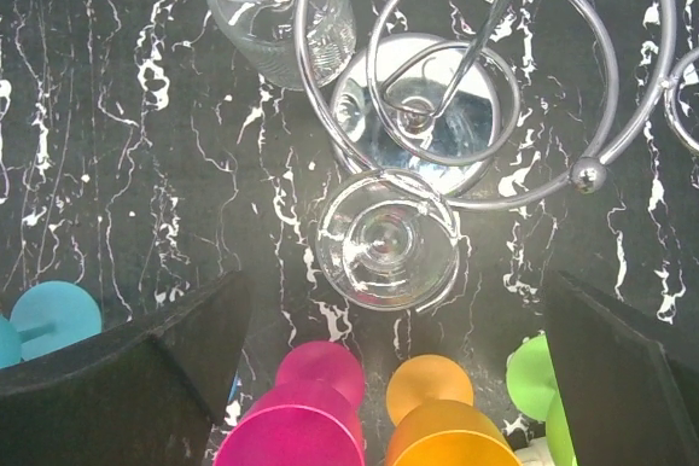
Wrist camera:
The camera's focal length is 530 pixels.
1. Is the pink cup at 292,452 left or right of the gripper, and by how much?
left: 50 mm
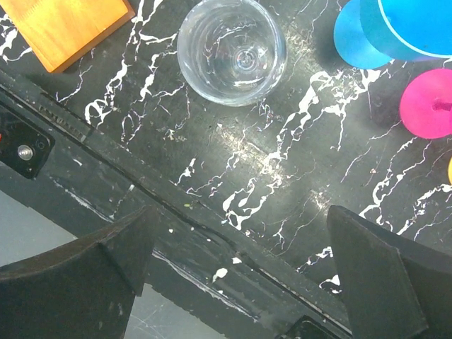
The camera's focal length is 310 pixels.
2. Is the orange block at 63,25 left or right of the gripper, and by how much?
left: 187 mm
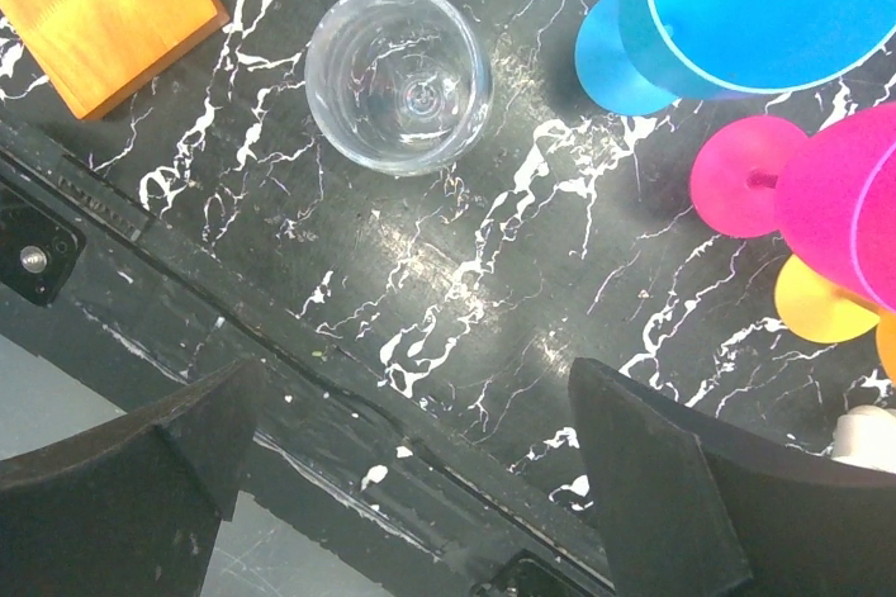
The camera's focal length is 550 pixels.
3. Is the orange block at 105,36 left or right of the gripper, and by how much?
left: 185 mm
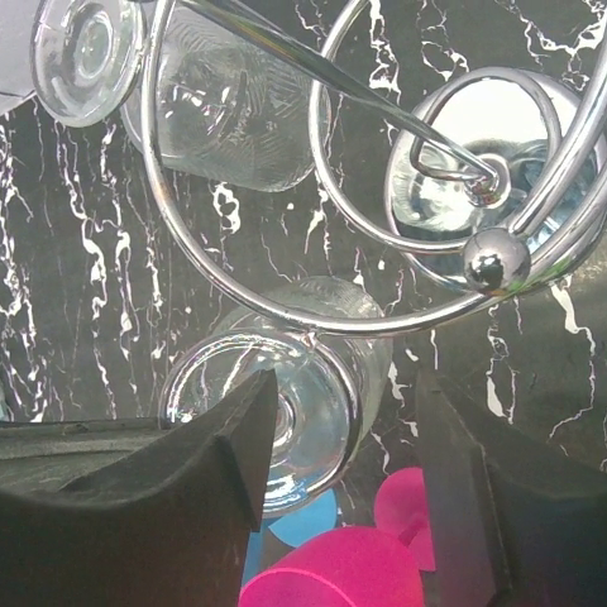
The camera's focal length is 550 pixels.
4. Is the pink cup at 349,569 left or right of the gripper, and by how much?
right: 6 mm
